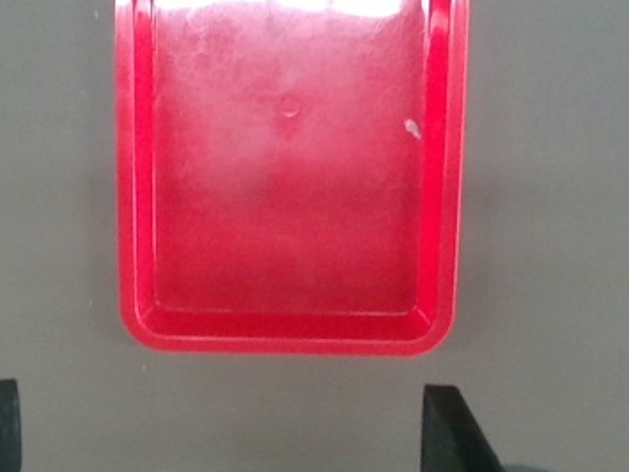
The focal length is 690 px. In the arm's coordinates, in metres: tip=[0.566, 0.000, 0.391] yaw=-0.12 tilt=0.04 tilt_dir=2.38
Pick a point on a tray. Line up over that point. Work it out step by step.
Tray: at (291, 54)
Going straight down, the gripper lands at: (272, 179)
Error right in the picture ~ 0.016 m
Error up in the picture ~ 0.101 m
Picture right, in the arm's axes = (cos(yaw), sin(yaw)) = (cos(-0.12), sin(-0.12)) = (0.993, -0.120)
Picture up, in the arm's axes = (-sin(yaw), cos(yaw)) = (0.120, 0.993)
Move = error right * picture right + error up * picture up = 0.016 * (0.993, -0.120) + 0.101 * (0.120, 0.993) = (0.028, 0.098) m
Goal = tip + move = (0.566, 0.000) + (0.028, 0.098) = (0.594, 0.098) m
Length of the move = sqrt(0.028**2 + 0.098**2) = 0.102 m
Already lined up (within 0.02 m)? 0.102 >= 0.02, so no
